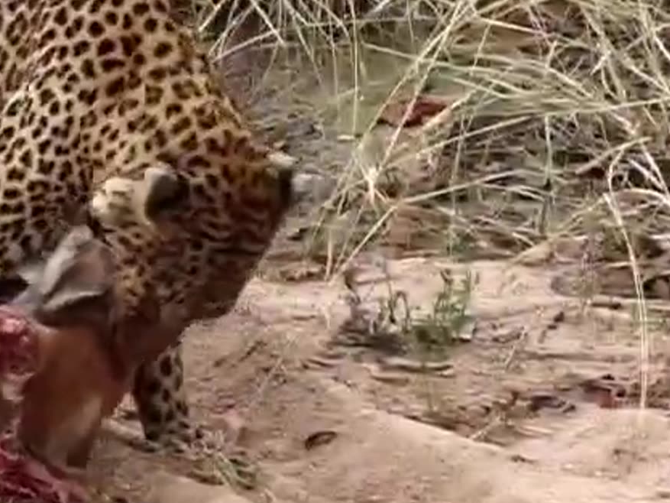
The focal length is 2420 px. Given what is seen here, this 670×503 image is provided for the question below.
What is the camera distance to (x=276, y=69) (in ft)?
24.6

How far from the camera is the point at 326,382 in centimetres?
529

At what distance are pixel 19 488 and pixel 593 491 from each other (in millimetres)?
1198

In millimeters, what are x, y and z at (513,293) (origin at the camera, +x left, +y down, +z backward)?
(-446, 106, -6064)

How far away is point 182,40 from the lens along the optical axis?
182 inches

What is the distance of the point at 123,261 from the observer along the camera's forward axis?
13.8 feet

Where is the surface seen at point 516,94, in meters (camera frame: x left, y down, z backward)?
(-0.53, -0.46, -7.08)

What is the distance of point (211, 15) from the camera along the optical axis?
7.43 metres

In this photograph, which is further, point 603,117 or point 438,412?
point 603,117

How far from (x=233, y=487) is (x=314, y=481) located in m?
0.24

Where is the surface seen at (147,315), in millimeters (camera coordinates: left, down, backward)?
(324, 110, -4186)

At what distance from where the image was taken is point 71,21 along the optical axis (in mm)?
4670

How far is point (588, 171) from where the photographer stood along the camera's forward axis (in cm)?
689

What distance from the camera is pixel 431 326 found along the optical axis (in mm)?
5646

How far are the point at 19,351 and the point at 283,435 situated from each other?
1.07m

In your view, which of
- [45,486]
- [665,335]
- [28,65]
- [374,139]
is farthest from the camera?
[374,139]

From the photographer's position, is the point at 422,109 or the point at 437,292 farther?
the point at 422,109

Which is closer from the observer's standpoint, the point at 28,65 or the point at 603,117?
the point at 28,65

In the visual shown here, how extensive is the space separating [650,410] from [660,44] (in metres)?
2.34

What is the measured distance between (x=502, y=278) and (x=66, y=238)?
2.10 metres

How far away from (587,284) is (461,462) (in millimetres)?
1463

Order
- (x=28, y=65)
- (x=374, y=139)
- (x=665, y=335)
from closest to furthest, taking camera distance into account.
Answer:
(x=28, y=65) → (x=665, y=335) → (x=374, y=139)

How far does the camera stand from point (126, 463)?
15.1ft
